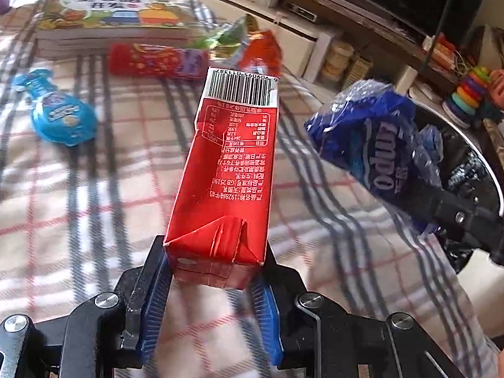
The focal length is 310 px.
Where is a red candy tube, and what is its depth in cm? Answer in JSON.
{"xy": [157, 61], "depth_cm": 26.1}
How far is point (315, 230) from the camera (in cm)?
18.8
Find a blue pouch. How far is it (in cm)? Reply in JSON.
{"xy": [59, 113], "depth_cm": 19.3}
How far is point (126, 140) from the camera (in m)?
0.210
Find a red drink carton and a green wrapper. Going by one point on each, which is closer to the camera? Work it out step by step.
Red drink carton: pixel (230, 176), depth ≈ 10.2 cm
Green wrapper: pixel (230, 35), depth ≈ 32.0 cm
Compare the depths: 10.2 < 32.0
Closer to the camera: red drink carton
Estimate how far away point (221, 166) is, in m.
0.104
